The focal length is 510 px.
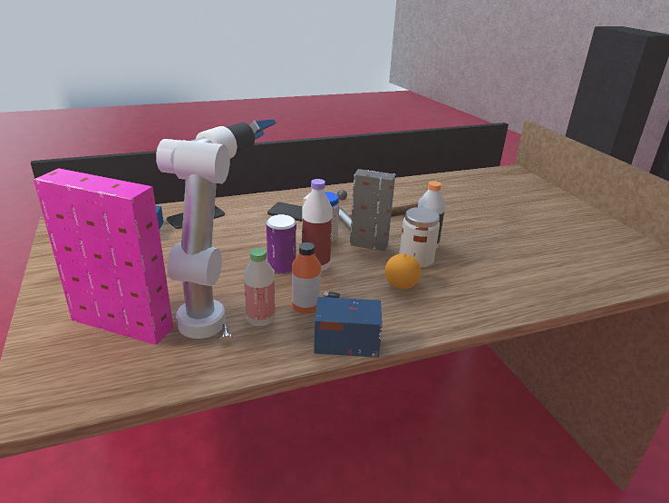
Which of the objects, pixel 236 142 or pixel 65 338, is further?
pixel 236 142

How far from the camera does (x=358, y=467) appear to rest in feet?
5.384

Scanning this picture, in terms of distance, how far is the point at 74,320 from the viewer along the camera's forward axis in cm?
98.9

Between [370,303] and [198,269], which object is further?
[370,303]

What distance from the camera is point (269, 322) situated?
101.0cm

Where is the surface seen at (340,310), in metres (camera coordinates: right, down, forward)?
(0.011, 0.106, 0.934)

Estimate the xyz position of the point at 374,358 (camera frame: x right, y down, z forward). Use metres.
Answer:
(0.074, 0.195, 0.940)

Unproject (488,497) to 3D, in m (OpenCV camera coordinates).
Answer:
(0.466, 0.744, 1.572)

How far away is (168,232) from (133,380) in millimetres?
523

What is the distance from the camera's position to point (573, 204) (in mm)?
1555

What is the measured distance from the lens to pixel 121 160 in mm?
1459

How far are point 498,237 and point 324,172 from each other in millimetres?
626

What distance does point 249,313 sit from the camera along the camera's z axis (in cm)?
99.6

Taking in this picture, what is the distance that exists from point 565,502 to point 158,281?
139.8 centimetres

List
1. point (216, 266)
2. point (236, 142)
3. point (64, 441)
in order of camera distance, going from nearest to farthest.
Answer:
point (64, 441) < point (216, 266) < point (236, 142)

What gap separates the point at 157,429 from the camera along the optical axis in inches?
68.06

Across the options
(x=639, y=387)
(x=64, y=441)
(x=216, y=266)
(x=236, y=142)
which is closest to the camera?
(x=64, y=441)

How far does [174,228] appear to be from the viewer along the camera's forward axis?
4.361ft

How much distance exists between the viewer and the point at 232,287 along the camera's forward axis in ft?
3.649

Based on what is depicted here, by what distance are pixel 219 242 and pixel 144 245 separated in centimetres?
42.8

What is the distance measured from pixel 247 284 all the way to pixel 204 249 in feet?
0.362

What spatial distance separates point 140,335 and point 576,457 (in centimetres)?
148.5
